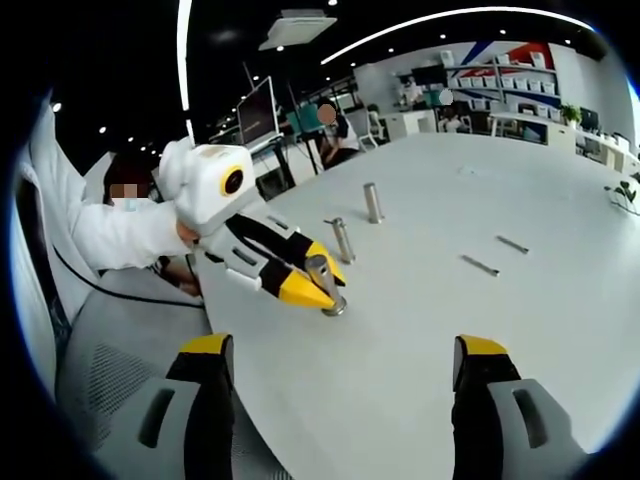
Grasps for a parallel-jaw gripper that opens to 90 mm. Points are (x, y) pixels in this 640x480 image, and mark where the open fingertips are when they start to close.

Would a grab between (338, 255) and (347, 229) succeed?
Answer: Yes

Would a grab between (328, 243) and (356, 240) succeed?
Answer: Yes

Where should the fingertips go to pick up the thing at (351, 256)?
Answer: [[329, 249], [355, 233]]

